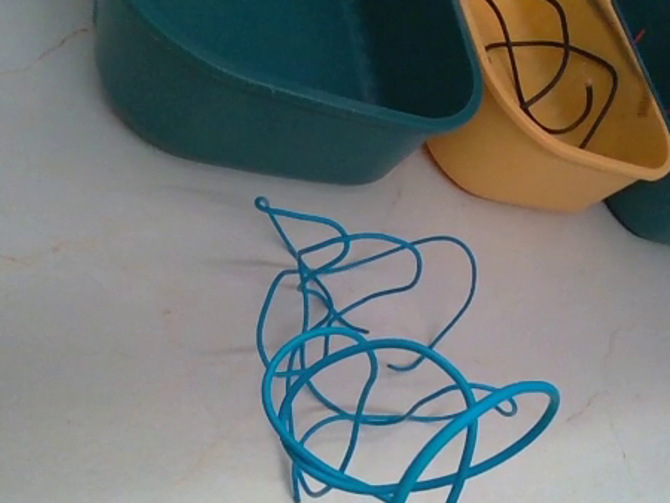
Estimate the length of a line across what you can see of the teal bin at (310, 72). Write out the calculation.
Physical span ≈ 15.8 cm
Edge pixels: (100, 73), (478, 73)
Apparent span = 478 − 100 = 378 px
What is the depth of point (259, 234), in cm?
24.7
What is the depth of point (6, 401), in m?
0.174
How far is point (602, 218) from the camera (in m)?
0.408
